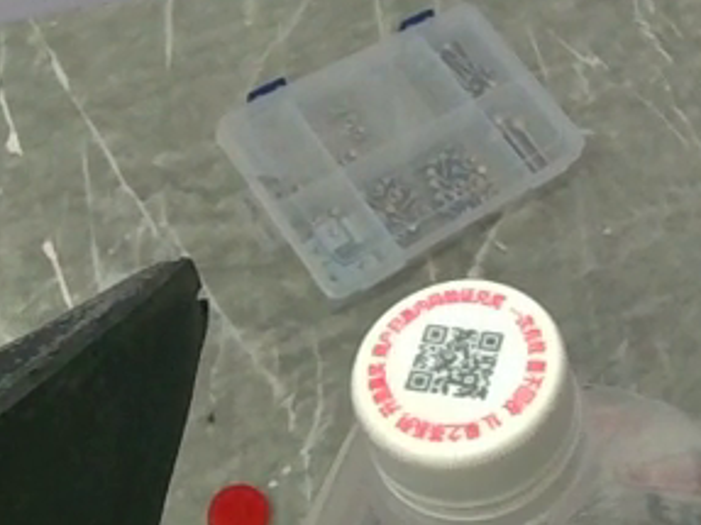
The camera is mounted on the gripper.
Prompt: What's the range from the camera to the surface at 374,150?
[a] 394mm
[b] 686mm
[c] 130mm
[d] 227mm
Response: b

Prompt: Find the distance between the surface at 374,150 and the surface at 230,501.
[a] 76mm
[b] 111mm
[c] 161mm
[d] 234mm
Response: d

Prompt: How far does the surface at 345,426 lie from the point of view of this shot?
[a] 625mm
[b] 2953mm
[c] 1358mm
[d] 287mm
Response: a

